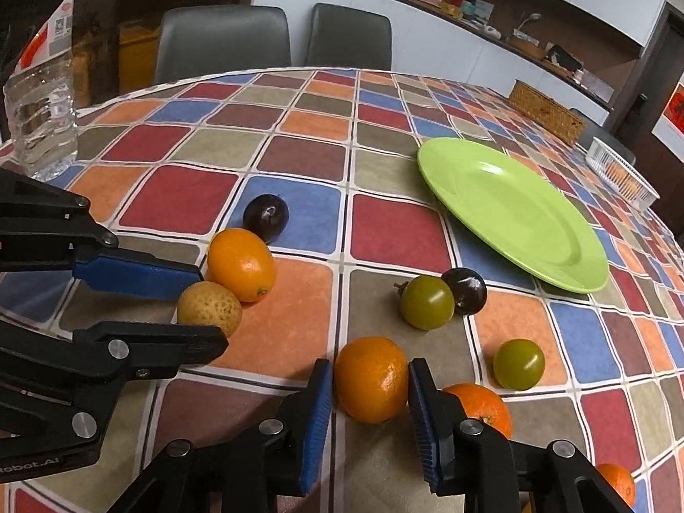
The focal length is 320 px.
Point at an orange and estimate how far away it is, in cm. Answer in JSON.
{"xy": [372, 367], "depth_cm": 11.3}
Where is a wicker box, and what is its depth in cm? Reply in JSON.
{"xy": [525, 99], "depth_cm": 76.9}
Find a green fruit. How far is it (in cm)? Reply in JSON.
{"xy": [520, 360], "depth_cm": 14.2}
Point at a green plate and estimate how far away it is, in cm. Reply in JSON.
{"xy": [511, 207], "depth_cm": 28.5}
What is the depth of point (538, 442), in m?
0.136
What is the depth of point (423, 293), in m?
0.150
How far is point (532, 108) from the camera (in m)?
0.768
